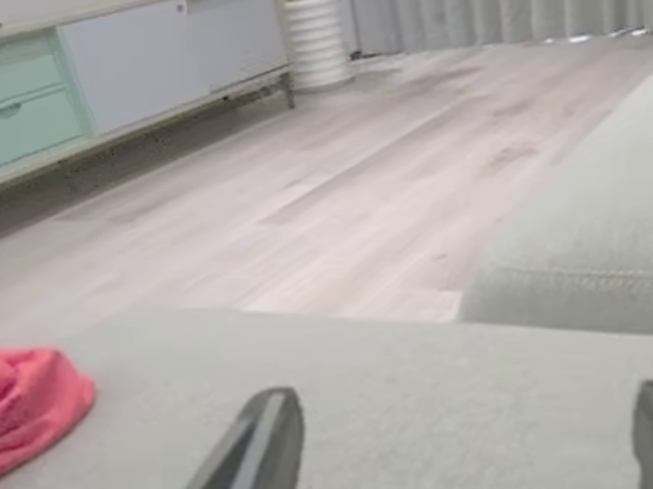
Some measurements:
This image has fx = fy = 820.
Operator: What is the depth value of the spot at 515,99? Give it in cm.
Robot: 275.9
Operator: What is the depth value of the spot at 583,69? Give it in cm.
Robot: 297.3
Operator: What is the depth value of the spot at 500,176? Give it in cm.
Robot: 197.9
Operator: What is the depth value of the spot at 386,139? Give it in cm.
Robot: 255.0
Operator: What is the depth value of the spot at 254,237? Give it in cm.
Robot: 191.5
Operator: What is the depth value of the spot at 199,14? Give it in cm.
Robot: 294.5
